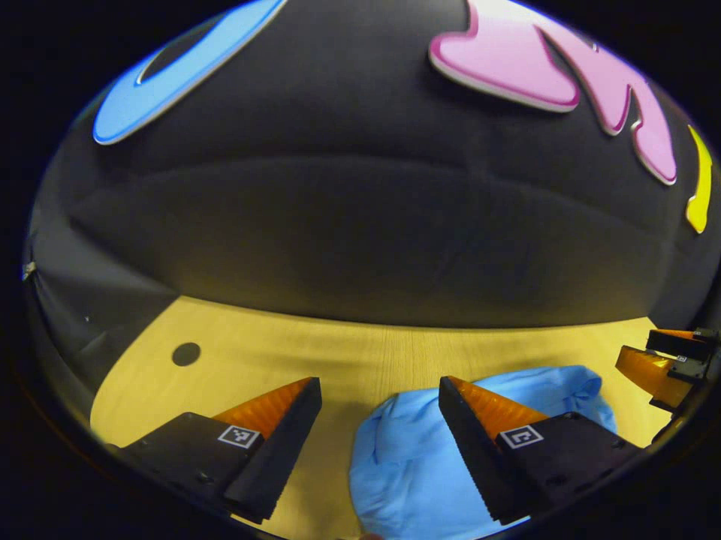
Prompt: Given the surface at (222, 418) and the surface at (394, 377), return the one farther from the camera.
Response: The surface at (394, 377) is the farther one.

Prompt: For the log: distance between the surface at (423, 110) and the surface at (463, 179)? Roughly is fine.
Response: About 62 millimeters, straight-line.

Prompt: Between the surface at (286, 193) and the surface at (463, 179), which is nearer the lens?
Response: That's the surface at (463, 179).

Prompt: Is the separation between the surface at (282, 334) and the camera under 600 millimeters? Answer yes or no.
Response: Yes

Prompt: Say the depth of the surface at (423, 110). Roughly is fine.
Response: The surface at (423, 110) sits about 115 millimeters away.

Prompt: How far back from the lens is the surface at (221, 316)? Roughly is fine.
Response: Somewhere near 339 millimeters.

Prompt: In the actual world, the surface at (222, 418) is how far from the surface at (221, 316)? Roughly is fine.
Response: 307 millimeters or so.

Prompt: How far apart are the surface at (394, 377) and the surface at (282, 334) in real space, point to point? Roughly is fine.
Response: About 162 millimeters apart.

